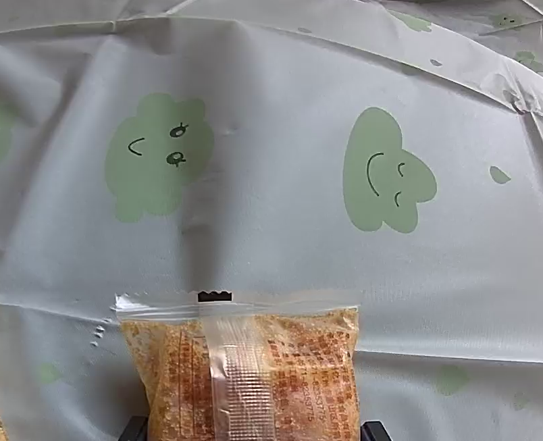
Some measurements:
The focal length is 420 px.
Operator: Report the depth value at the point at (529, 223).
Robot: approx. 17.7 centimeters
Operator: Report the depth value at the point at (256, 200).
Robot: approx. 15.3 centimeters
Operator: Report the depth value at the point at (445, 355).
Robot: approx. 13.3 centimeters
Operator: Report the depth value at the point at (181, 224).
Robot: approx. 14.2 centimeters
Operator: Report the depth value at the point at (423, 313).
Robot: approx. 14.1 centimeters
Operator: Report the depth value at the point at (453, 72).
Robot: approx. 23.3 centimeters
